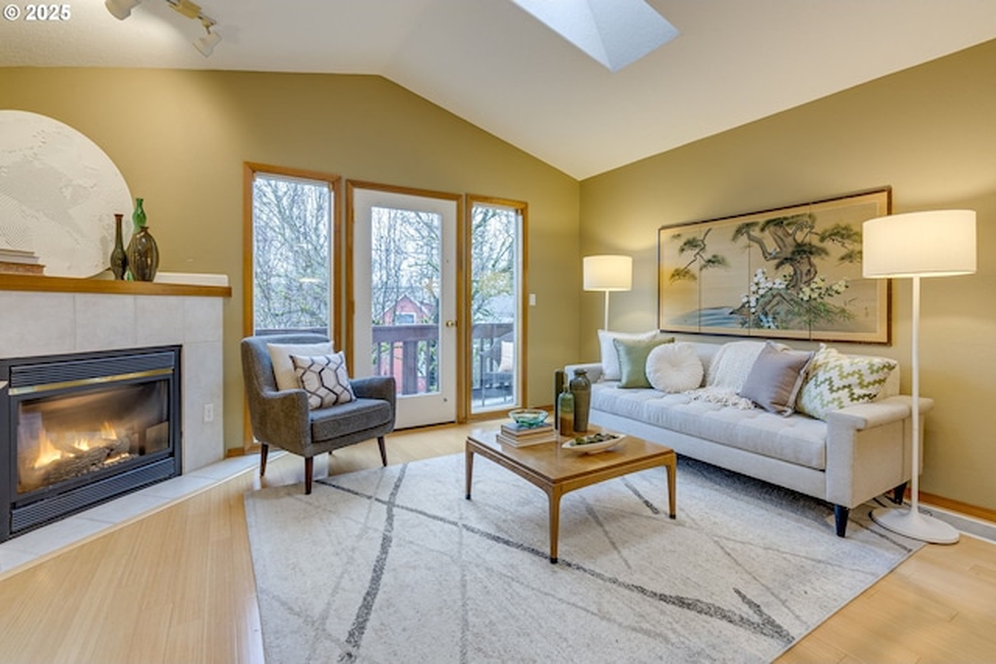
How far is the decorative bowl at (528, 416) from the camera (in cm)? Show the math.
Opposite edges: (509, 416), (547, 416)
Real span ~ 19.8 cm
Span in pixels = 547 - 509 = 38 px
Focal length ~ 460 px
Distance = focal length * real span / span in pixels = 460 * 19.8 / 38 = 239.7 cm
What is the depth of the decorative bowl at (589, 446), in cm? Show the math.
Opposite edges: (561, 448), (625, 437)
Real span ~ 31.0 cm
Span in pixels = sqrt((625 - 561)**2 + (448 - 437)**2) = 65 px
Distance = focal length * real span / span in pixels = 460 * 31.0 / 65 = 219.4 cm
